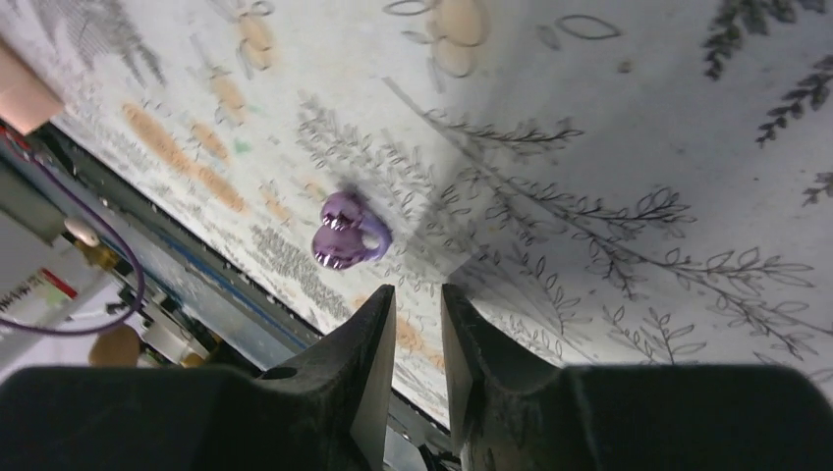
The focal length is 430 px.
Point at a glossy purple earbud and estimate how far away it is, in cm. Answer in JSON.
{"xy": [348, 218], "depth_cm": 14.0}
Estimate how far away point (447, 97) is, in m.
0.089
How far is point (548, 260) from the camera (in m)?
0.109
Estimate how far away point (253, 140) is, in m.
0.152
